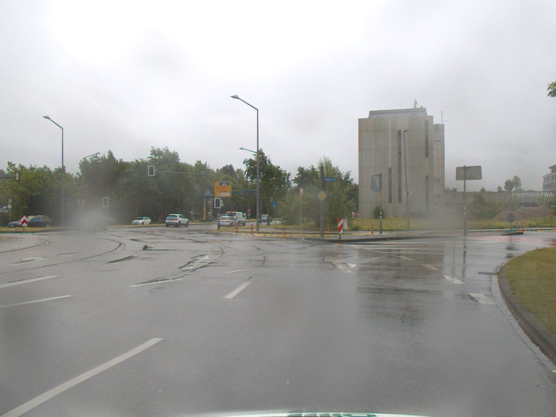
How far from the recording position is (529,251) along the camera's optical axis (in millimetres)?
19451

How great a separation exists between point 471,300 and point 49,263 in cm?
1039

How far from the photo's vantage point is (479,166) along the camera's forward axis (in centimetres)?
3445

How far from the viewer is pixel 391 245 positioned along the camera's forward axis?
81.6 feet

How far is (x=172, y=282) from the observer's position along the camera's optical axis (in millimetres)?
11097

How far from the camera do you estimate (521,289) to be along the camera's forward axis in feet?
31.9

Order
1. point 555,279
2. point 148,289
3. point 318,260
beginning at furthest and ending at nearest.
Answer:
point 318,260, point 555,279, point 148,289

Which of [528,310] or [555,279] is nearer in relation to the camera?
[528,310]

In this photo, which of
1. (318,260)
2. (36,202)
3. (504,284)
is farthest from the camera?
(36,202)

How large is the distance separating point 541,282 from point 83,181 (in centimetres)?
7636

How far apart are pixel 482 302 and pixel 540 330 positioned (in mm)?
2648

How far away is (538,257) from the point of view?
16817 mm

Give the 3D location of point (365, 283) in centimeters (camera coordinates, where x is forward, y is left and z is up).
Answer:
(2778, -438, -357)

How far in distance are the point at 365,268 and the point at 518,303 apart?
64.0 ft

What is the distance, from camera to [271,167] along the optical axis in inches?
3135

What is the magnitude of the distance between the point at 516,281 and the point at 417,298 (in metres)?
3.00

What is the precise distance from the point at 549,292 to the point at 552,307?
1615mm

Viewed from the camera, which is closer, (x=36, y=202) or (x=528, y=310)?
(x=528, y=310)

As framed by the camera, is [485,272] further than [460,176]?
No

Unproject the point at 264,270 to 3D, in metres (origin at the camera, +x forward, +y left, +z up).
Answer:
(13.65, 0.32, -1.43)

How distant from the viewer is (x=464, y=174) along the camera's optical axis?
1390 inches

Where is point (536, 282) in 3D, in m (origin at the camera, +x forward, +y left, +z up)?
(10.90, -5.12, -1.39)

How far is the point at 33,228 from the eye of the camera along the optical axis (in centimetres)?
5132
